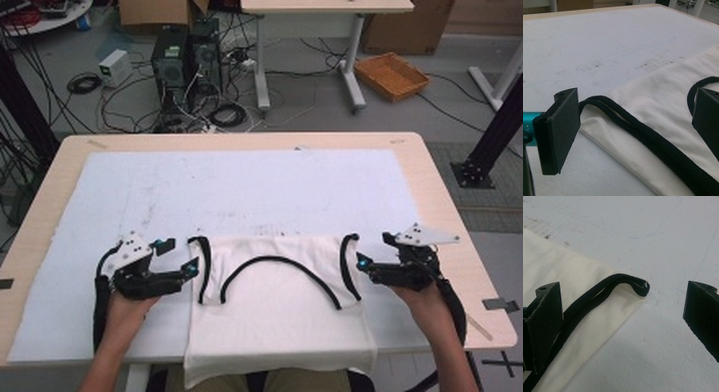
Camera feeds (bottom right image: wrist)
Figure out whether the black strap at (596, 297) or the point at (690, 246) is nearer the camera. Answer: the black strap at (596, 297)
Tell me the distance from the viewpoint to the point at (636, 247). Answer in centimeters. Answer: about 22.7 cm
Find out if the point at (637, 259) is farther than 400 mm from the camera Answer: no
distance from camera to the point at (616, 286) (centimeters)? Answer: about 18.4 cm
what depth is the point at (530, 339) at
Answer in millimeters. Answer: about 66 mm
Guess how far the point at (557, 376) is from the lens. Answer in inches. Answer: about 5.0 in
